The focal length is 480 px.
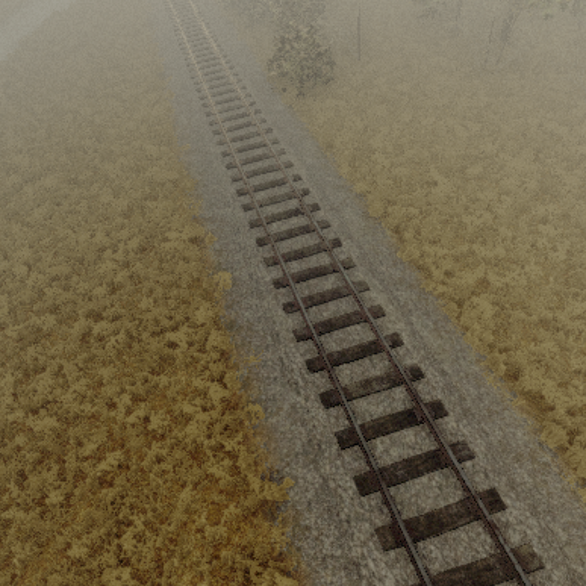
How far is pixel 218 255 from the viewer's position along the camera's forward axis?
51.7 feet

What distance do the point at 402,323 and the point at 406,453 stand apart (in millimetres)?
3464

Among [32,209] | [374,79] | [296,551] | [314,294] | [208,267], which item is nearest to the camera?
[296,551]

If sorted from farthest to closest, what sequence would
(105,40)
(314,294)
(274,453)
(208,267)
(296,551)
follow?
(105,40) → (208,267) → (314,294) → (274,453) → (296,551)

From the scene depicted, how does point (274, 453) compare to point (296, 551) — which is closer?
point (296, 551)

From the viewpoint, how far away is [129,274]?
15.6 meters

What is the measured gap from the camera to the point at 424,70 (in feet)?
78.1

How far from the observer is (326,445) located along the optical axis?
441 inches

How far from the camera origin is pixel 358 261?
1485 centimetres

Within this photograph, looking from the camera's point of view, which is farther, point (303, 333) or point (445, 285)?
point (445, 285)

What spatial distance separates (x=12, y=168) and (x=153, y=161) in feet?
24.0

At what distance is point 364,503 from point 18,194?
18.3 metres

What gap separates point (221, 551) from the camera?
34.8 feet

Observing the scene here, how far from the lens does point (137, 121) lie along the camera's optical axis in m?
23.0

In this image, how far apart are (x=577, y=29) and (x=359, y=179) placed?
54.6ft

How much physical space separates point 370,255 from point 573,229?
20.6 ft

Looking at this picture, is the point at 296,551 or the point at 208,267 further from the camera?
the point at 208,267

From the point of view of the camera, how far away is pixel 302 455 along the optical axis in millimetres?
11245

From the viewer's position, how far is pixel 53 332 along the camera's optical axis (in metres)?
14.8

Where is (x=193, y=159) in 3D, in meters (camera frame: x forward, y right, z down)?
(19.96, -4.34, -5.78)

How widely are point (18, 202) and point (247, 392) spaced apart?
13.7 meters

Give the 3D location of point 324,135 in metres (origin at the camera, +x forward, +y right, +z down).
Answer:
(19.69, 1.27, -6.61)
